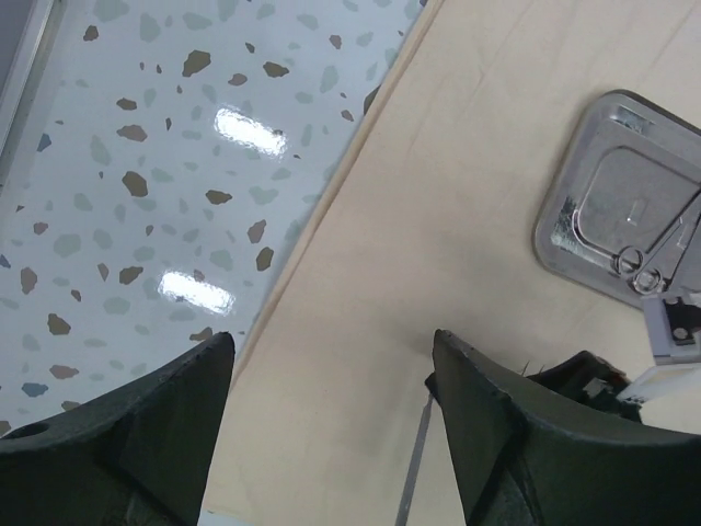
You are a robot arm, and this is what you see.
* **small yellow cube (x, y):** small yellow cube not found
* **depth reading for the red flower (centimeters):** not in frame
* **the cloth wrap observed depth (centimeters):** cloth wrap not found
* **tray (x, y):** (592, 176)
